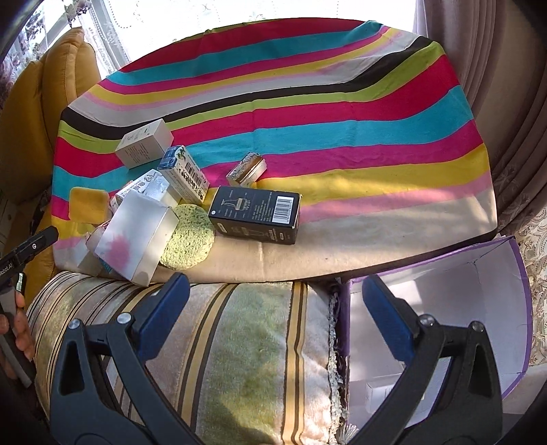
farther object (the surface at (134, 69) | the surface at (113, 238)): surface at (134, 69)
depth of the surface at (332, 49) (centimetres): 43
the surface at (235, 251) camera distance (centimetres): 22
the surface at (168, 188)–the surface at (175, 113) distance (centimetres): 28
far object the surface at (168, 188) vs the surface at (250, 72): surface at (250, 72)
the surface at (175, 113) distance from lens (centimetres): 40
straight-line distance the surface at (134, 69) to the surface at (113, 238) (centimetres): 62
